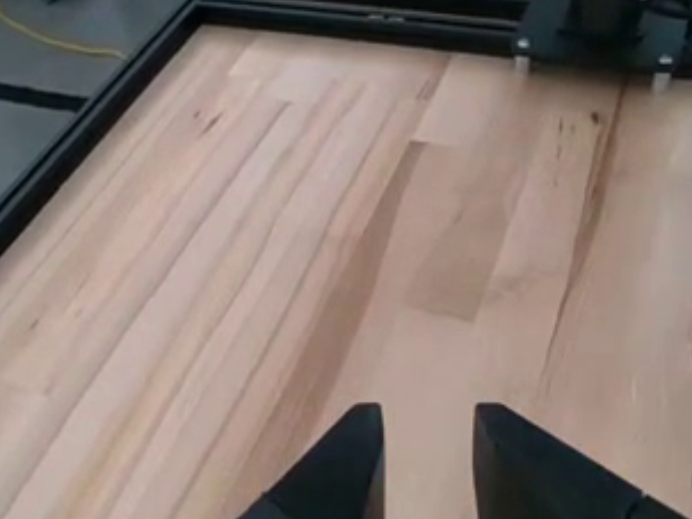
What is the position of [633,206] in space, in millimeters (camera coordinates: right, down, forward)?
(193, -35, 494)

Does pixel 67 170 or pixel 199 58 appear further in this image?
pixel 199 58

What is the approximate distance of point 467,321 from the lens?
17.66 inches

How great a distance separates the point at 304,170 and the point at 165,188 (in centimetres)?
10.8

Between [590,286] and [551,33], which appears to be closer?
[590,286]

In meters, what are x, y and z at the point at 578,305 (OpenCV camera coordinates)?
(0.142, 0.028, 0.445)

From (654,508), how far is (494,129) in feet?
1.704

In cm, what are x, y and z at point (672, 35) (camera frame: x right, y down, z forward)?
(25.1, -17.1, 57.2)

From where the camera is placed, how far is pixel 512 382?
414mm

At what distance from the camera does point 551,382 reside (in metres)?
0.411

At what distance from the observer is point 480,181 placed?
1.736 ft

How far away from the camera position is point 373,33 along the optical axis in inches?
26.06

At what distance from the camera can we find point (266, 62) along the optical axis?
0.667m

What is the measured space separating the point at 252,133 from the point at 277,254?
0.451 ft

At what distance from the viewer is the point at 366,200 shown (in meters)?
0.532

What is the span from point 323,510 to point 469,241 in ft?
1.418

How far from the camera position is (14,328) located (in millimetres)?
494

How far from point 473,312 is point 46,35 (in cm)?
252.1

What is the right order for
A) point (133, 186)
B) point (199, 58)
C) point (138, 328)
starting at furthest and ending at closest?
point (199, 58) → point (133, 186) → point (138, 328)

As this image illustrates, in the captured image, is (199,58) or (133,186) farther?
(199,58)

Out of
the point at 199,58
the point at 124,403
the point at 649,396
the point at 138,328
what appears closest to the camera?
the point at 649,396

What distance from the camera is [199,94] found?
2.126ft

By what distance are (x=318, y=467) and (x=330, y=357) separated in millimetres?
363
